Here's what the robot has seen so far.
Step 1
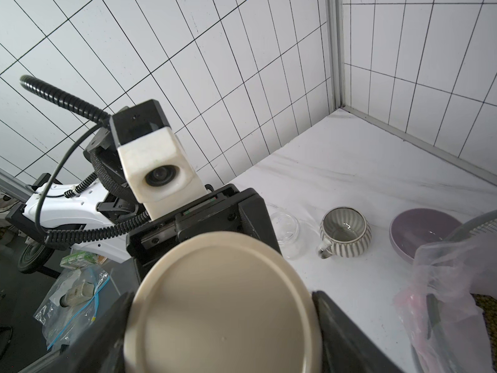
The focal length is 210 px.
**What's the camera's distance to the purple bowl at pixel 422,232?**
Around 49.6 cm

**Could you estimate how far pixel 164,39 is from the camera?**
Around 50.5 cm

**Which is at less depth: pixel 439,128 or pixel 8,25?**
Pixel 8,25

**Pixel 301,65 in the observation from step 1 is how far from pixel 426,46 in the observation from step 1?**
Around 30.9 cm

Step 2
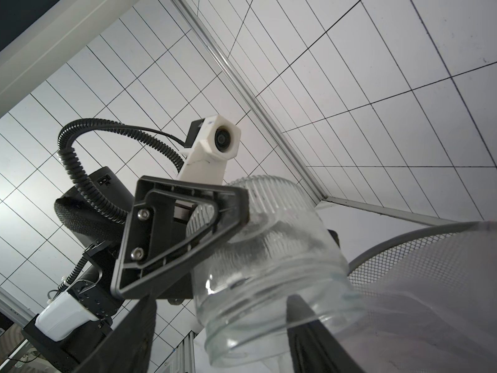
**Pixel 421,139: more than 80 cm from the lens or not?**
Nope

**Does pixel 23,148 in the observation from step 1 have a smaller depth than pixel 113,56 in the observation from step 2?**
Yep

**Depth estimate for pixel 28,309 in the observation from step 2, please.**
Around 59.7 cm

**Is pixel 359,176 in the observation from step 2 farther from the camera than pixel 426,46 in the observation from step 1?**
Yep

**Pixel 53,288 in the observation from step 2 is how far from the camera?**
Around 61.6 cm

